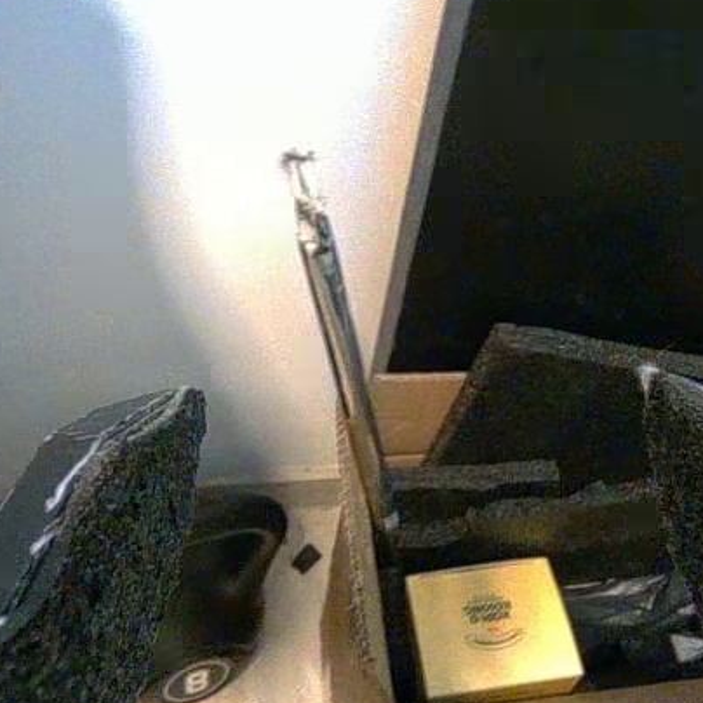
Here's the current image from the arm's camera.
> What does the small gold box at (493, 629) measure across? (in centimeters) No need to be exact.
10
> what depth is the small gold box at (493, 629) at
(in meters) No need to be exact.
0.42
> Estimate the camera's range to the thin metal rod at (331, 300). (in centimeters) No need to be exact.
38
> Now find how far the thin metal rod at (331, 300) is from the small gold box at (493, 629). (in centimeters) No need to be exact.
22
